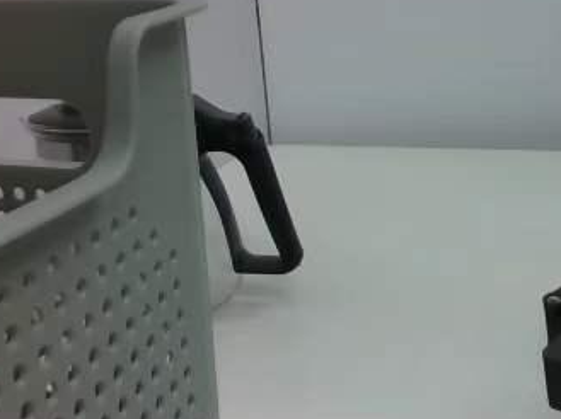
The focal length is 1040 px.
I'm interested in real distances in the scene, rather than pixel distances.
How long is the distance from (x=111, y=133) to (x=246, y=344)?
0.273 meters

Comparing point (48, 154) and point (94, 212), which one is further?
point (48, 154)

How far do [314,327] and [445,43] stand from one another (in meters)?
0.421

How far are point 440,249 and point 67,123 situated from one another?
0.801 feet

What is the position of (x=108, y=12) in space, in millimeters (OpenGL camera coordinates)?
(-59, 69, -371)

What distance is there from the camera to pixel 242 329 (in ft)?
1.848

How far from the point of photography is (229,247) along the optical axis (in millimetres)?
595

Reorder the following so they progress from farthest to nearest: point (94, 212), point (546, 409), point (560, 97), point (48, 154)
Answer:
point (560, 97) → point (48, 154) → point (546, 409) → point (94, 212)

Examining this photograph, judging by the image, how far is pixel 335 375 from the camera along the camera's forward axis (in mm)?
502

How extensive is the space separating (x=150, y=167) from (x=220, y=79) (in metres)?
0.613

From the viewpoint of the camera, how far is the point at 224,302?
60.2cm

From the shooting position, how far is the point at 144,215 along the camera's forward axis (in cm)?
30.7

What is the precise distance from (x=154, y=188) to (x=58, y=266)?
53 mm

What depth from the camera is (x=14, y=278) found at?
251 millimetres

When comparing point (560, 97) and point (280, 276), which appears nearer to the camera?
point (280, 276)

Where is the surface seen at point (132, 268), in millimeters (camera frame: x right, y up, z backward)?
(-42, -17, -302)

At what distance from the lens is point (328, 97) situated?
947mm

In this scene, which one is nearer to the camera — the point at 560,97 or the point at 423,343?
the point at 423,343

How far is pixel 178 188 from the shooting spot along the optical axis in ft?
1.080

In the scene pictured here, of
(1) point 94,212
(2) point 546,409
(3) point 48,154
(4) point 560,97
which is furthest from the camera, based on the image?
(4) point 560,97

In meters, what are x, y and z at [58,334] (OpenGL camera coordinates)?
(-0.056, -0.032, -0.270)

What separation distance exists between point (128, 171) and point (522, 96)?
2.184ft

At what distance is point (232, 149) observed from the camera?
556 millimetres
